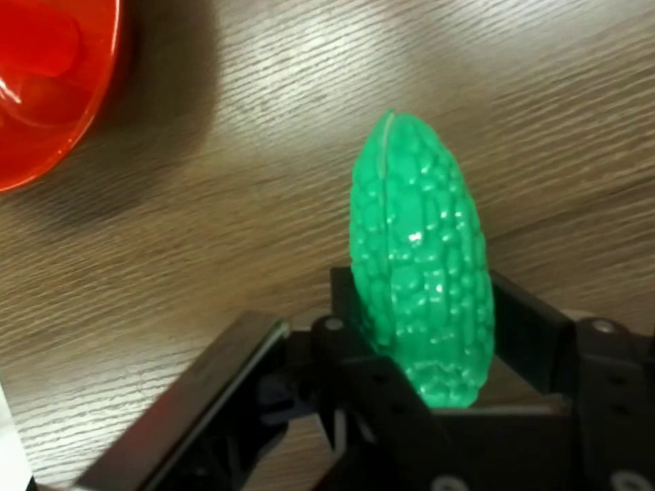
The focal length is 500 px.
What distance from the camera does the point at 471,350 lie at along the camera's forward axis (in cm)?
14.0

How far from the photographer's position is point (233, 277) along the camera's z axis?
0.26m

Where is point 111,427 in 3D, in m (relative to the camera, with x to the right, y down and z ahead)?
(-0.122, 0.103, 0.284)

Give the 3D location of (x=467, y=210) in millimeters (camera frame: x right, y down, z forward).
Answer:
(41, -10, 147)

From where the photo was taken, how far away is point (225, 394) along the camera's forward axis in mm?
98

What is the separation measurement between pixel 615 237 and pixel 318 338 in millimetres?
154

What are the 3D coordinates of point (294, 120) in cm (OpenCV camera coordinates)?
(-1.6, -6.0, 24.1)

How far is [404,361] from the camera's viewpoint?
0.14m

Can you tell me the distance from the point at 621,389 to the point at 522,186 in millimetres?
137

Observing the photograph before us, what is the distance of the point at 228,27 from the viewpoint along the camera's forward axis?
0.24m

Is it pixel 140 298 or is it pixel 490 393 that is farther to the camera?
pixel 140 298

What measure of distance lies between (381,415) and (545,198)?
160 millimetres

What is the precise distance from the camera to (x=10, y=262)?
11.42 inches

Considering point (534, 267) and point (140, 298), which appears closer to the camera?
point (534, 267)

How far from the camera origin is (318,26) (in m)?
0.23

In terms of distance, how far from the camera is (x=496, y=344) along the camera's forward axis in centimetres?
15.3

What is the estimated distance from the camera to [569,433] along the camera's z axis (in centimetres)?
8.9

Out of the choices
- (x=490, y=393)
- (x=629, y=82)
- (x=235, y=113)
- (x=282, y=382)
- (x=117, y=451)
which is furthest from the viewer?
(x=235, y=113)

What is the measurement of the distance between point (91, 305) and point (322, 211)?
0.14m

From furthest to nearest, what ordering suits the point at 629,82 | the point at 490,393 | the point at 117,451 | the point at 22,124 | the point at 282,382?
the point at 22,124 → the point at 490,393 → the point at 629,82 → the point at 282,382 → the point at 117,451

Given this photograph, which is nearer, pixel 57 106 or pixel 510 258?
pixel 510 258

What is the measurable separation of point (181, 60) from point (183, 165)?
0.05 metres

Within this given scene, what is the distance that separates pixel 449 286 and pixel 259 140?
0.14 m
